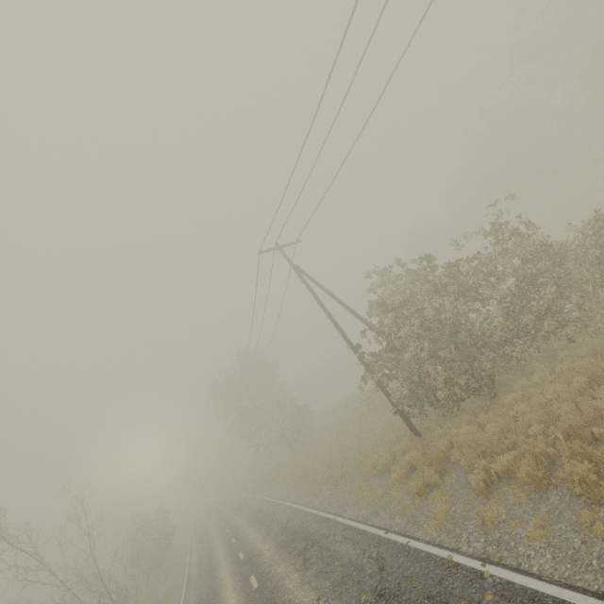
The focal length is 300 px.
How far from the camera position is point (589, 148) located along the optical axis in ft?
104

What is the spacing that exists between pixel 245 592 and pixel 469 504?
9773 millimetres

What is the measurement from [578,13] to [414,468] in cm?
3500

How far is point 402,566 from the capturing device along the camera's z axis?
23.4 ft

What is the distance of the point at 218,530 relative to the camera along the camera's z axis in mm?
27297

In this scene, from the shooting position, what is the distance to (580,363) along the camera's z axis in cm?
879

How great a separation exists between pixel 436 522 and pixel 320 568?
171 inches

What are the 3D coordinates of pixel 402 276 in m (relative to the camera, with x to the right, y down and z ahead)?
(5.09, -1.31, 15.29)

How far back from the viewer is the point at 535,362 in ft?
38.4

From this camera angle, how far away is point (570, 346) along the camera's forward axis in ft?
36.8

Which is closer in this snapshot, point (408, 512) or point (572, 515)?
point (572, 515)

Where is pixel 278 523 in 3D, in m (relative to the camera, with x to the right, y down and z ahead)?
(-1.28, 12.30, 16.78)

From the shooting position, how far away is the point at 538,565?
16.9ft

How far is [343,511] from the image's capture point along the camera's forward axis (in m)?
12.8

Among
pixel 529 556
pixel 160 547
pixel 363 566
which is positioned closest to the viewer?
pixel 529 556

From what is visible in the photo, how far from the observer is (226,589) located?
1343 centimetres

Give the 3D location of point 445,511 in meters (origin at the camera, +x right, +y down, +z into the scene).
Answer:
(3.87, 5.64, 8.12)

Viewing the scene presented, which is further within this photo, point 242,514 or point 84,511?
point 242,514

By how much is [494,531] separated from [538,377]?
20.0ft

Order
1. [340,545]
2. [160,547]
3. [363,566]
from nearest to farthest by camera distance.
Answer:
[363,566]
[340,545]
[160,547]

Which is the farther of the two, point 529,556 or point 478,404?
point 478,404
